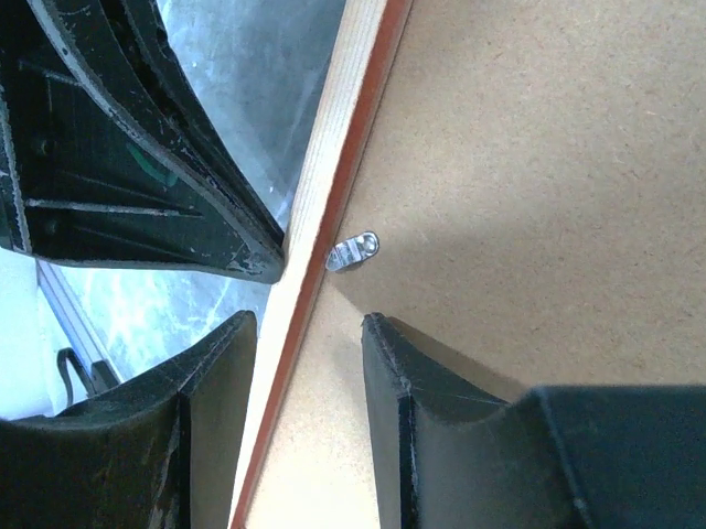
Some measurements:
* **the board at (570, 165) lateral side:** Right.
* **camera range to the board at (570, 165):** 10.3 centimeters.
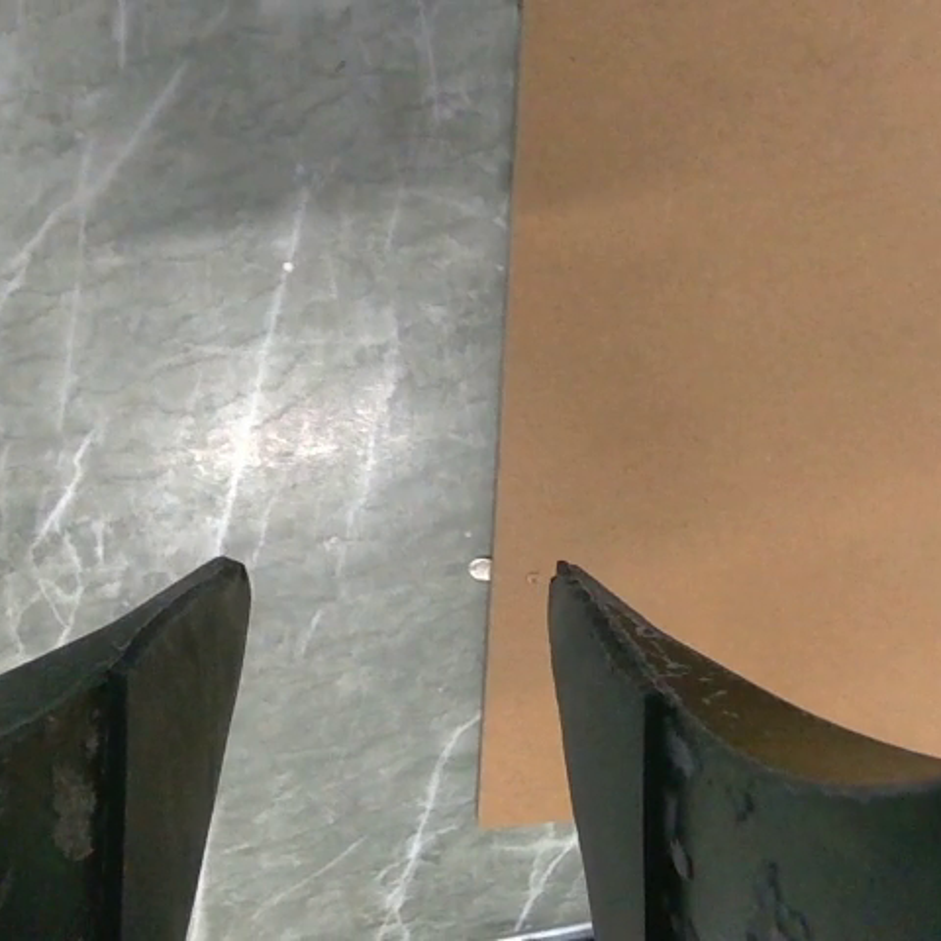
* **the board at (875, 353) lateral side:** Right.
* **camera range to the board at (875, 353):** 26.1 centimeters.
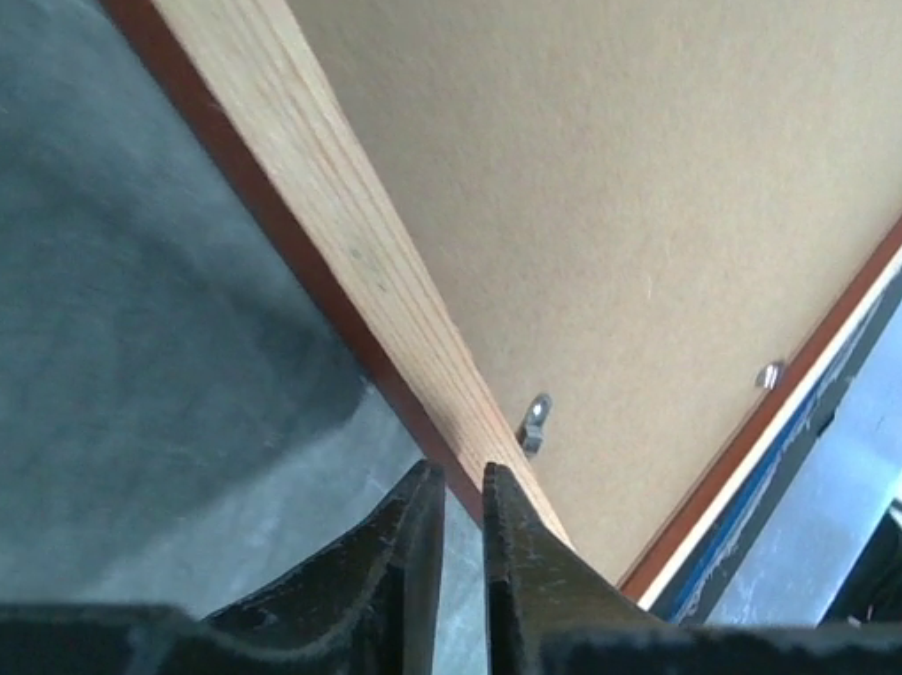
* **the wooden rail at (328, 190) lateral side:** Left.
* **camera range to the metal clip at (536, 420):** 19.4 centimeters.
